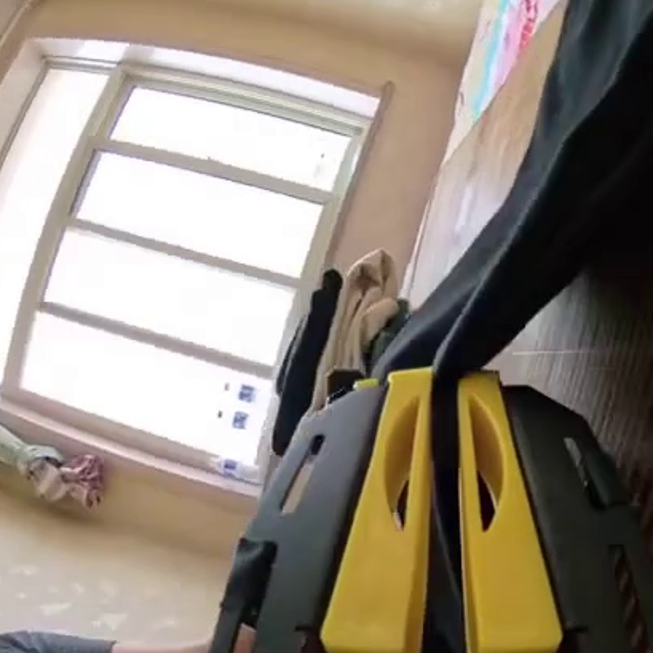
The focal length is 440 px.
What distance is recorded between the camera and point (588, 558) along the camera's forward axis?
57 millimetres

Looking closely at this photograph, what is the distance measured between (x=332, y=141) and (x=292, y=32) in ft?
1.704

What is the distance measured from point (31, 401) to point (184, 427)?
2.607 feet

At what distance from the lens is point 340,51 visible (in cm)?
172.7

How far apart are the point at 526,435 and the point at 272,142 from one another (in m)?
2.042

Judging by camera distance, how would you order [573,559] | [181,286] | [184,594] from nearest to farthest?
1. [573,559]
2. [184,594]
3. [181,286]

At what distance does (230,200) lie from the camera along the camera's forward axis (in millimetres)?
1895

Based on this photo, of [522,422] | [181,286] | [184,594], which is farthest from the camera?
[181,286]

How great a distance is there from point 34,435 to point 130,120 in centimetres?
145.1

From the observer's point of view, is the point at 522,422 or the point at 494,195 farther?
the point at 494,195

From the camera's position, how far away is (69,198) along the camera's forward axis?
6.316 feet

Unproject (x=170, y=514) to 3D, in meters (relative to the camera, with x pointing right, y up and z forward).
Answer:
(-0.657, -0.724, 1.674)

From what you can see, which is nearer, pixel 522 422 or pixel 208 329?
pixel 522 422

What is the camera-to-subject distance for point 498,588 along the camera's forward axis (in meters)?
0.057

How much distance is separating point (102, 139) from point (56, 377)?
1087 mm

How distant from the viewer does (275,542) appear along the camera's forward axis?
0.073 meters

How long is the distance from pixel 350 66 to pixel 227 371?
1336mm

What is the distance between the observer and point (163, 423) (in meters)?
1.821

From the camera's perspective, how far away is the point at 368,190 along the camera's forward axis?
1.712 metres

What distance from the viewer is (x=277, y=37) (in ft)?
5.766

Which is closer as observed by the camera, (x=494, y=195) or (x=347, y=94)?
(x=494, y=195)

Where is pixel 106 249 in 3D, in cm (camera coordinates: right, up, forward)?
(-98.9, 34.9, 191.5)

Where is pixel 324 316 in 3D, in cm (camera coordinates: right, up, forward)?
(-0.3, 1.4, 66.4)
